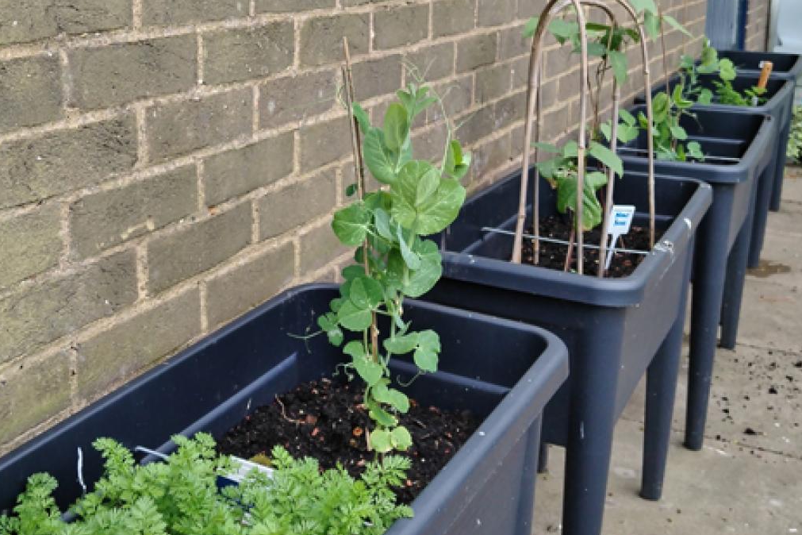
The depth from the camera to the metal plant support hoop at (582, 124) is 2.00 metres.
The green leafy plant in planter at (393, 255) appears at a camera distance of 1.69 metres.
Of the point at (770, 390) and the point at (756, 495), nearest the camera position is the point at (756, 495).
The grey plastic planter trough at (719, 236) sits 2.46 metres from the camera.
